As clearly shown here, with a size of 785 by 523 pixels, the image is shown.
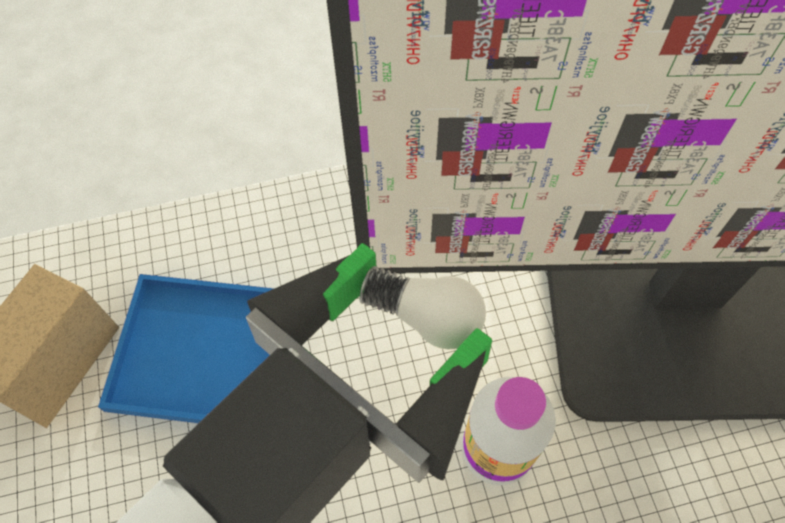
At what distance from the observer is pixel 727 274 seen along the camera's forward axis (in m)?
0.54

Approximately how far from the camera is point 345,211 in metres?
0.66

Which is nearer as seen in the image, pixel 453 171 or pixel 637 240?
pixel 453 171

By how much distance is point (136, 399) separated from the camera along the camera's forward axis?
1.902ft

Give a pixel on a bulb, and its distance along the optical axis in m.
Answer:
(428, 305), 0.280 m

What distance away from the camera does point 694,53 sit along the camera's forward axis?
322 mm

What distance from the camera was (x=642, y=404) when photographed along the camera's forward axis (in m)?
0.56

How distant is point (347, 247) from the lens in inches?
25.31

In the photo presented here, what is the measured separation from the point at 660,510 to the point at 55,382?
462 mm

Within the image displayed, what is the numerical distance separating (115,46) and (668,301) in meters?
1.64

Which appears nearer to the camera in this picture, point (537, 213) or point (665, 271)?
point (537, 213)

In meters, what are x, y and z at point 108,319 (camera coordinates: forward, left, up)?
(0.589, 0.228, -0.046)

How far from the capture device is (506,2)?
0.29m

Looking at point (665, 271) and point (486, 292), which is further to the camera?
point (486, 292)

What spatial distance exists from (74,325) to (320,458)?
376 millimetres

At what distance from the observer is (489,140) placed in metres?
0.38

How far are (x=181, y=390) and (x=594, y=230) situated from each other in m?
0.34

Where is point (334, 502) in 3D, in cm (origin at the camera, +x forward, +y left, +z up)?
(54.5, 4.3, -17.9)
